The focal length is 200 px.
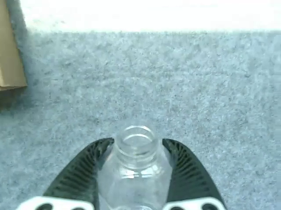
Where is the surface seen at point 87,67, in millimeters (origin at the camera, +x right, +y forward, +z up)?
(-55, 188, 36)

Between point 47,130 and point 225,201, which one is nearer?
point 47,130

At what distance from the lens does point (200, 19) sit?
190mm

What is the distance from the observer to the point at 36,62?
184mm

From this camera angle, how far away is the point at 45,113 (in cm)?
19.1

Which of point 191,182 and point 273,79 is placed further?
point 273,79

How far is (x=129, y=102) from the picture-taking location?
0.645 feet

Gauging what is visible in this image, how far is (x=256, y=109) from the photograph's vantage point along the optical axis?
0.21 meters

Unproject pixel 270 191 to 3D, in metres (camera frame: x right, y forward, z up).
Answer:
(0.144, 0.227, -0.099)

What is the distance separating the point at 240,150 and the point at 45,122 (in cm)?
20.4

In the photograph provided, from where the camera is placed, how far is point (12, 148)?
7.61 inches

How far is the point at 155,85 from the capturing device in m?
0.20

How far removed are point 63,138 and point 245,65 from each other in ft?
0.64

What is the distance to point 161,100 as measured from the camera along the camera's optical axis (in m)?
0.20

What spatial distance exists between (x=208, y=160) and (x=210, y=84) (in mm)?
82

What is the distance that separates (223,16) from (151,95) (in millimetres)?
103
